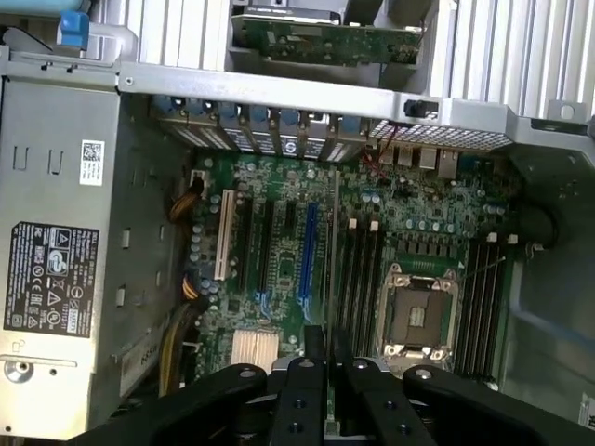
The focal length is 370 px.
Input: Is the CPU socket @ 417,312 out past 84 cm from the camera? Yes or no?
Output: no
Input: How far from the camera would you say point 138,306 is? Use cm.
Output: About 27.0 cm from the camera.
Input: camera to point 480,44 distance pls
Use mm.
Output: Point 480,44 sits about 379 mm away.
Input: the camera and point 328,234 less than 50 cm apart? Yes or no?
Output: yes
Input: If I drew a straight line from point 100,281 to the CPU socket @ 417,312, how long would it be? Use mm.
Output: Around 284 mm, point to point.
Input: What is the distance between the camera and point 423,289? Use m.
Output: The camera is 0.362 m from point 423,289.
